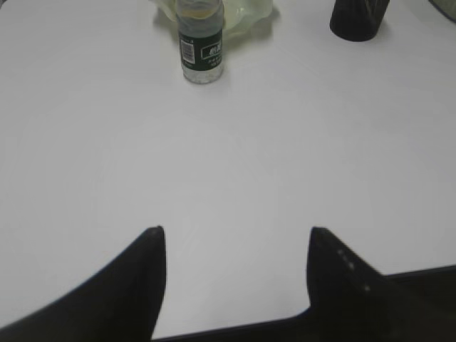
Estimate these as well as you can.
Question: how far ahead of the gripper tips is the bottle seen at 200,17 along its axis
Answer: 0.357 meters forward.

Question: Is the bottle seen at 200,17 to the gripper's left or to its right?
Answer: Left!

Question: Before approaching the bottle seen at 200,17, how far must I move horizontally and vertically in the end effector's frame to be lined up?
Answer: 0.038 meters left and 0.082 meters up.

